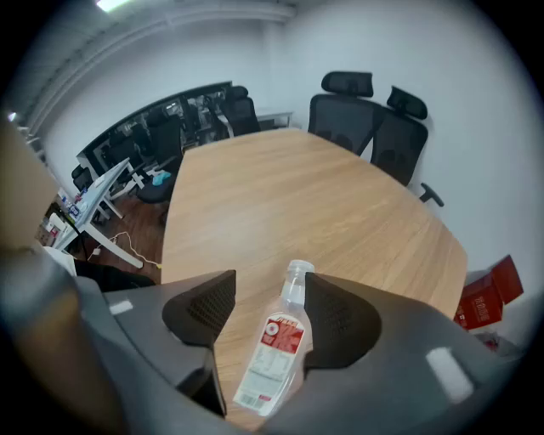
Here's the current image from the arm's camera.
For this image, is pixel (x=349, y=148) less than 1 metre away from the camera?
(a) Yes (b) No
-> a
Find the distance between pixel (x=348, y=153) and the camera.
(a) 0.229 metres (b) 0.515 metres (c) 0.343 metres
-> b
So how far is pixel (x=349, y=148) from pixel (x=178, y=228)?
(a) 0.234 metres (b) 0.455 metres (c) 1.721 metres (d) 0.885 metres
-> d
